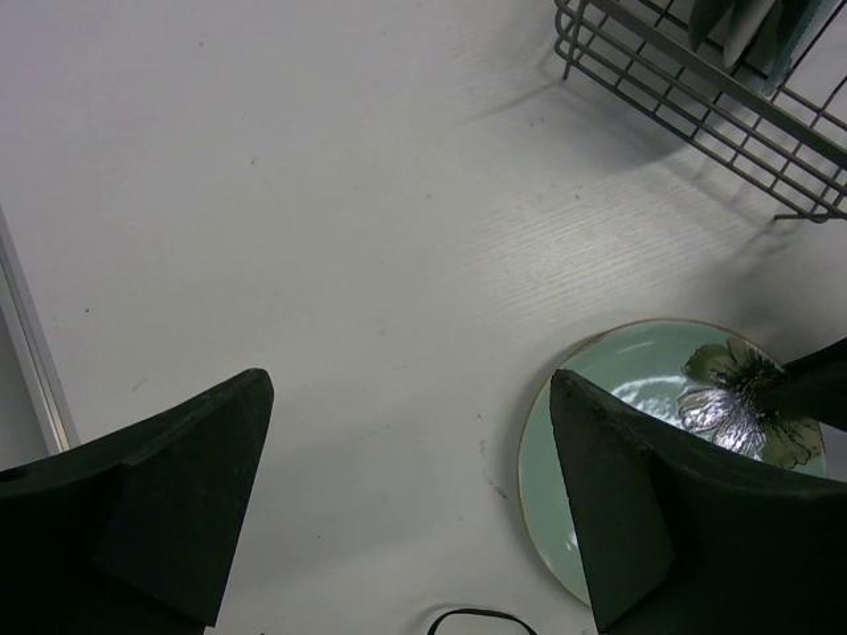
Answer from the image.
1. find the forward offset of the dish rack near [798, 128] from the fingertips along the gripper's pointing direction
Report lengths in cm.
Something like 14.7 centimetres.
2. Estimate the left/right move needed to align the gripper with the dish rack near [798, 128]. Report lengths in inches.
Should be 7.3 inches right.
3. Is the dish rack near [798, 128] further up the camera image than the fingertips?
Yes.
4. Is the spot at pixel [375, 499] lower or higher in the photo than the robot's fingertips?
The spot at pixel [375, 499] is lower in the photo.
